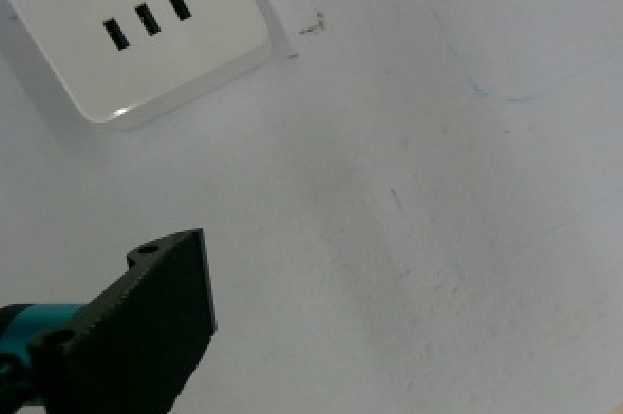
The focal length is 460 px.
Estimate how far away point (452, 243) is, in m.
0.25
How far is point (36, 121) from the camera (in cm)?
21.2
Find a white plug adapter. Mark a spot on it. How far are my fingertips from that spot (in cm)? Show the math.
Where the fingertips would meet: pixel (413, 243), depth ≈ 11.2 cm
White plug adapter: pixel (148, 32), depth ≈ 18.9 cm
Forward = object depth - fingertip depth = 18.9 - 11.2 = 7.7 cm
Right of the fingertips ≈ -10.4 cm
Down from the fingertips ≈ -8.3 cm
Total distance = sqrt(forward^2 + right^2 + down^2) = sqrt(7.7^2 + (-10.4)^2 + (-8.3)^2) = 15.4 cm
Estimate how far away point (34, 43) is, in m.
0.21
